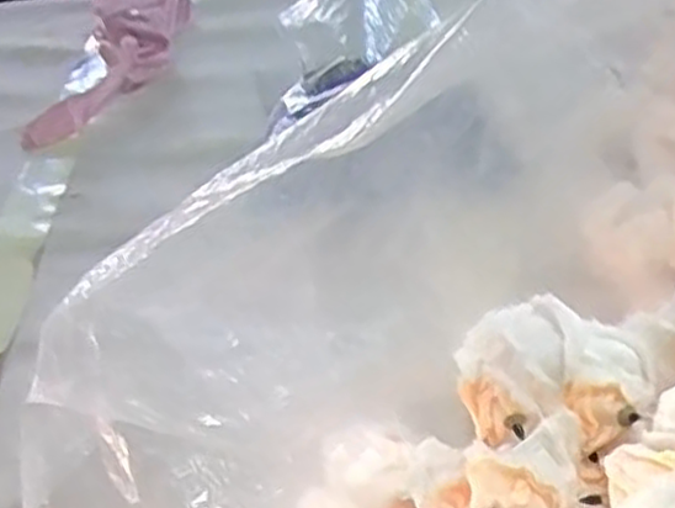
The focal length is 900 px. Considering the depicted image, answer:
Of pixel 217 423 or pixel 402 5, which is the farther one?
pixel 402 5

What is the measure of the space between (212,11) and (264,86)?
0.20 m

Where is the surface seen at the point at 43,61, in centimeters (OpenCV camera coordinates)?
(-27.4, -18.0, 82.8)

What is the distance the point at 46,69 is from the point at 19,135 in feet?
0.39

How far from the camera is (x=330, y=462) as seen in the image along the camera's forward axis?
1.321 ft

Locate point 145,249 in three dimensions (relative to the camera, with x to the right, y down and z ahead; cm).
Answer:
(-7.4, -0.2, 34.5)

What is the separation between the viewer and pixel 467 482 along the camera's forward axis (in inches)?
13.20

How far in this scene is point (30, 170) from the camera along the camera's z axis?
0.69 m

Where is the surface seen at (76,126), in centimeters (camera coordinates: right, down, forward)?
(-22.3, -10.9, 76.1)

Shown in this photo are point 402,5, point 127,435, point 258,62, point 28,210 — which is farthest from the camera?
point 258,62

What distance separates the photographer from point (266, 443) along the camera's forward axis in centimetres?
35.2

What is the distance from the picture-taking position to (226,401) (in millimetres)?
348

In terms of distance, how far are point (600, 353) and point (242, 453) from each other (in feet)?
0.52

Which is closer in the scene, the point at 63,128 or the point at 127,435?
the point at 127,435

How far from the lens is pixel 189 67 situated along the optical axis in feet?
2.74

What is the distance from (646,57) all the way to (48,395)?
0.49 meters

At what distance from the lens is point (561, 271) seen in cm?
53.9

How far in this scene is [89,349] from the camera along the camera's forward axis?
34.6 centimetres

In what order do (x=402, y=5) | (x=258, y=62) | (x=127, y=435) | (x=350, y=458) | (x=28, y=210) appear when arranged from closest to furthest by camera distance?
1. (x=127, y=435)
2. (x=350, y=458)
3. (x=28, y=210)
4. (x=402, y=5)
5. (x=258, y=62)

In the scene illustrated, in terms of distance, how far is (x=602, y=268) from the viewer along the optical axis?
0.53 meters

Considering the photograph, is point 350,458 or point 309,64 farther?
point 309,64

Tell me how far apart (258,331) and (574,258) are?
253 millimetres

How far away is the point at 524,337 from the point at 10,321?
0.34m
